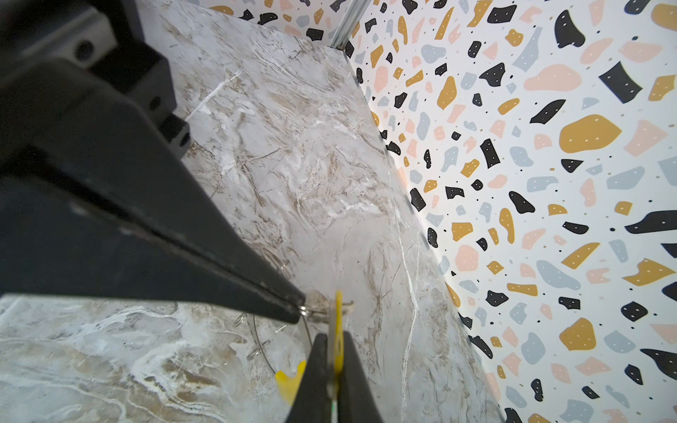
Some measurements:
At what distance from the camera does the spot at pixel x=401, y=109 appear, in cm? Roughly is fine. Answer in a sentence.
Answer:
In this image, the depth of the spot at pixel x=401, y=109 is roughly 64 cm.
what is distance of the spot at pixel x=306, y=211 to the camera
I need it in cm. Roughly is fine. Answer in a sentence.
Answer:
The estimated depth of the spot at pixel x=306, y=211 from the camera is 44 cm.
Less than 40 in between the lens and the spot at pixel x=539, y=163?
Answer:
yes
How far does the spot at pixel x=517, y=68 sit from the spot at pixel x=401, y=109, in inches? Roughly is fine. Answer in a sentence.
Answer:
Between the spot at pixel x=401, y=109 and the spot at pixel x=517, y=68, the distance is 10 in.
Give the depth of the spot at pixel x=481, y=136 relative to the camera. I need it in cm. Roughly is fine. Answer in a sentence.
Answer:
The spot at pixel x=481, y=136 sits 50 cm from the camera.
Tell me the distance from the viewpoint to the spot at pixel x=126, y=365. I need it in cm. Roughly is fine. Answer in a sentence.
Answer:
The spot at pixel x=126, y=365 is at a depth of 25 cm.
